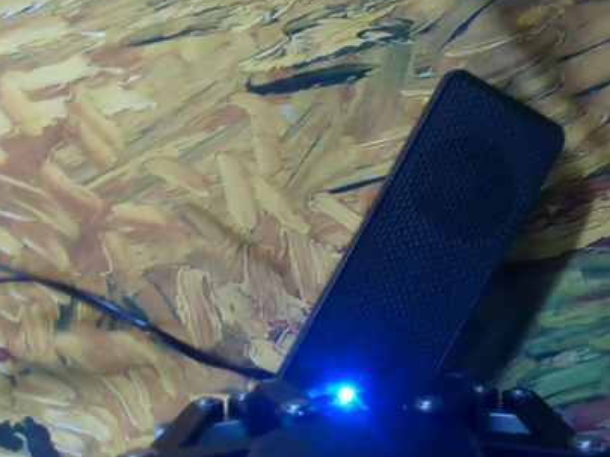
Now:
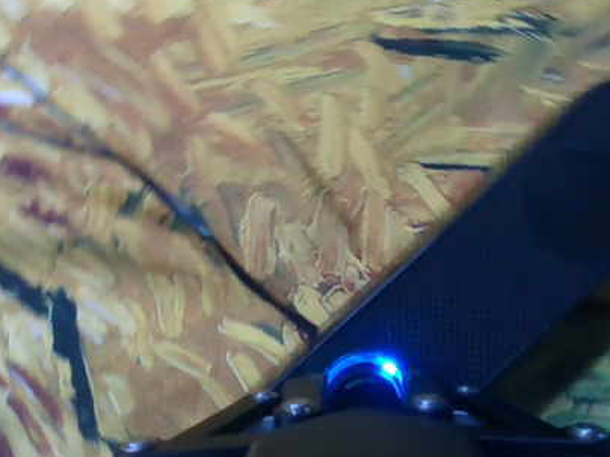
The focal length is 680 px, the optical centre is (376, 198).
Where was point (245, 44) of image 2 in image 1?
[127, 130]
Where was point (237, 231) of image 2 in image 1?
[176, 309]
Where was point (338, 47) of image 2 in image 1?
[218, 106]
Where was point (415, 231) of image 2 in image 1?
[340, 255]
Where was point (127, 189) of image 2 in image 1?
[58, 303]
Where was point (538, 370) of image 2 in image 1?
[494, 344]
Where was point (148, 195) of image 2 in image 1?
[79, 303]
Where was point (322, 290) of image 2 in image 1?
[273, 338]
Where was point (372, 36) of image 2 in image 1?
[246, 87]
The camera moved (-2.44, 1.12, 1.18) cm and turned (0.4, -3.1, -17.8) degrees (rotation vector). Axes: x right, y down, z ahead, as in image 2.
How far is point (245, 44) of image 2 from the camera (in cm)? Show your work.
In image 1: (127, 130)
Lens distortion: small
Without the rotation = (127, 130) rotated by (-0.4, 3.1, 17.8) degrees = (199, 70)
Disparity in x = 199 - 245 = -46 px
Pixels from centre = 199 - 376 = -177 px
Depth = (focal length * move right - pixels from centre * move ahead) / disparity = (680 * (-2.44) - (-177) * 1.18) / (-46) = (-1659.2 - (-208.86)) / (-46) = -1450.34 / (-46) = 31.5 cm
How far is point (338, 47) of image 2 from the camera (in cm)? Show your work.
In image 1: (218, 106)
Lens distortion: small
Without the rotation = (218, 106) rotated by (-0.4, 3.1, 17.8) degrees = (290, 74)
Disparity in x = 290 - 338 = -48 px
Pixels from centre = 290 - 376 = -86 px
Depth = (focal length * move right - pixels from centre * move ahead) / disparity = (680 * (-2.44) - (-86) * 1.18) / (-48) = (-1659.2 - (-101.48)) / (-48) = -1557.72 / (-48) = 32.5 cm
